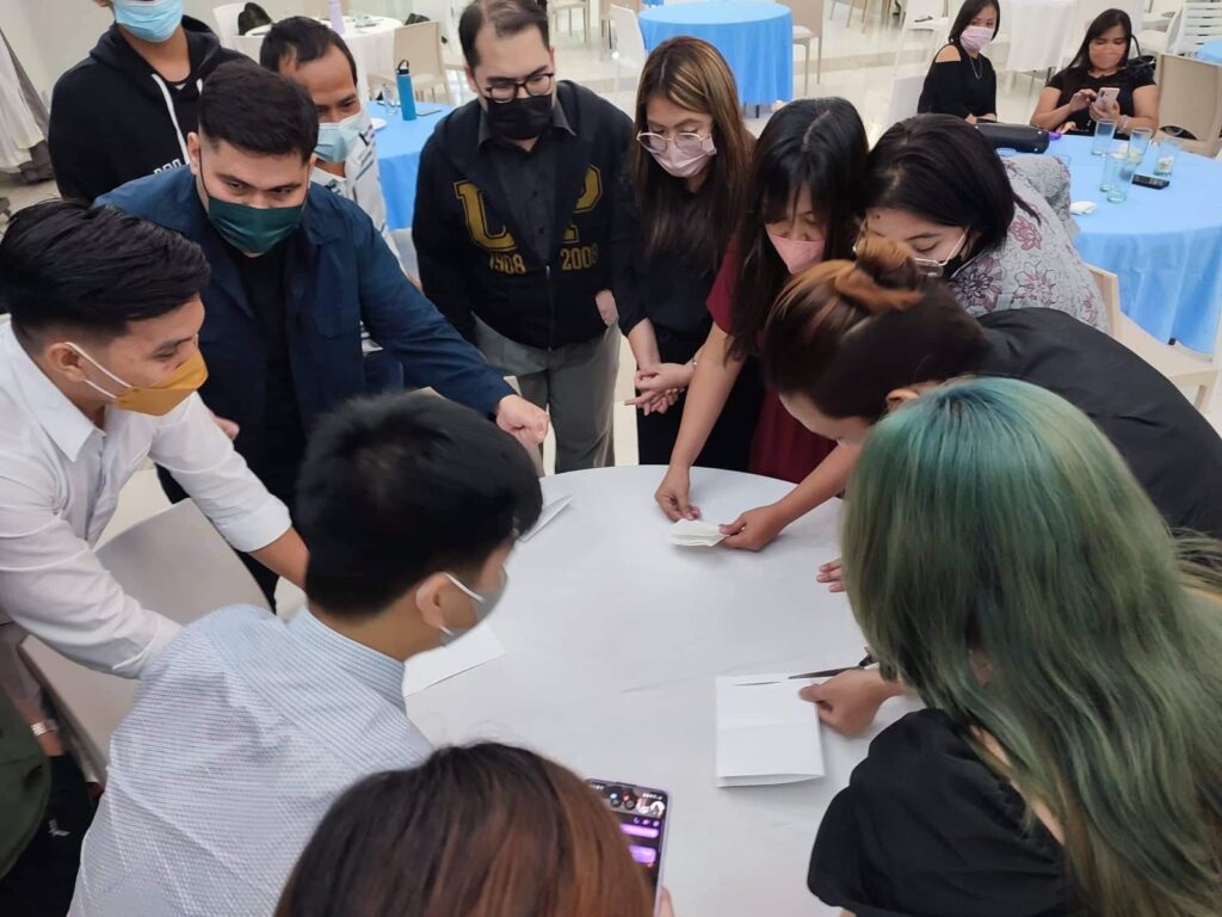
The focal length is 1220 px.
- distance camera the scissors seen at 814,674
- 1.528 metres
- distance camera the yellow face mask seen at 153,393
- 1.608 metres
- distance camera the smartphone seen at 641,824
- 1.316 metres
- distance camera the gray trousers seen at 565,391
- 2.455 metres
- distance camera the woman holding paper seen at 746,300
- 1.883 metres
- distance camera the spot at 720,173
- 2.044 metres
